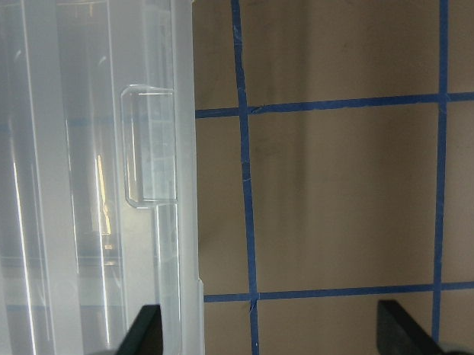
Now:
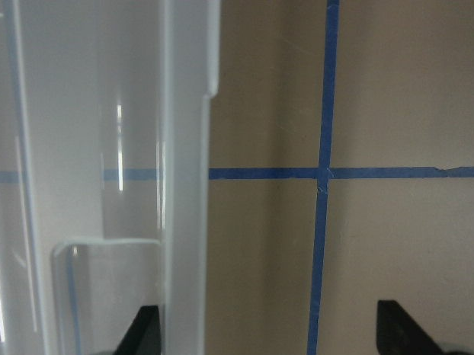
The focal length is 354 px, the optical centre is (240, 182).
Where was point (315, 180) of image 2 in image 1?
[437, 103]
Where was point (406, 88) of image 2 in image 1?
out of view
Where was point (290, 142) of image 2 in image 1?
[417, 75]
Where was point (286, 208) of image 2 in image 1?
[415, 126]
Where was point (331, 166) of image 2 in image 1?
[448, 92]
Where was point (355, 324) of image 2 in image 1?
[473, 222]
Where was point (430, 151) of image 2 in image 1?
out of view
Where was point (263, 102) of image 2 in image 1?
[396, 46]
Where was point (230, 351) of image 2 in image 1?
[373, 247]
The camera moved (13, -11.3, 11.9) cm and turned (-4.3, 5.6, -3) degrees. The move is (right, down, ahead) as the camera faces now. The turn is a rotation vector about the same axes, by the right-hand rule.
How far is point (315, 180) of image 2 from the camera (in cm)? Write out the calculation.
Same point in image 1: (437, 103)
Lens distortion: small
With the camera's turn undone = (437, 103) rotated by (4.3, -5.6, 3) degrees = (401, 88)
Disparity in y = 88 - 180 = -92 px
Pixels from centre = 88 - 182 = -94 px
Depth = (focal length · move down - pixels from centre · move ahead) / disparity = (354 · (-11.3) - (-94) · 11.9) / (-92) = (-4000.2 - (-1118.6)) / (-92) = -2881.6 / (-92) = 31.3 cm
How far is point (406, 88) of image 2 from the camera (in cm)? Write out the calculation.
Same point in image 1: out of view, so can't triangulate
Depth ≈ 30.2 cm
